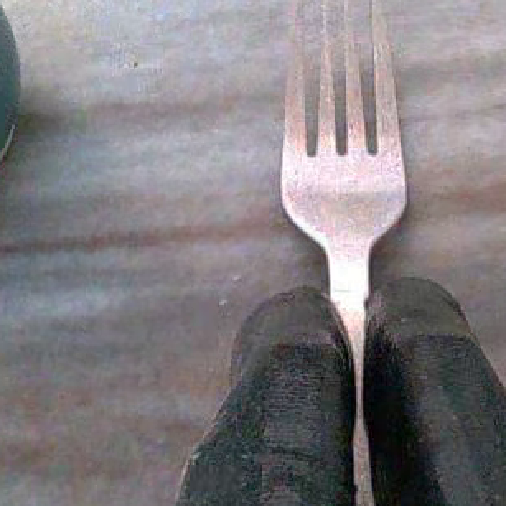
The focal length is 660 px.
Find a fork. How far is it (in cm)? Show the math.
Position in the image: (345, 198)
Endpoints: (282, 189), (406, 189)
Size in the image = 406 − 282 = 124 px
Real size ≈ 2.3 cm
Distance = focal length × real size ÷ size in the image = 660 × 2.3 ÷ 124 = 12.2 cm
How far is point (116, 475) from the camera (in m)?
0.107
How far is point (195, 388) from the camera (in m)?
0.111
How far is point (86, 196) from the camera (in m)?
0.140
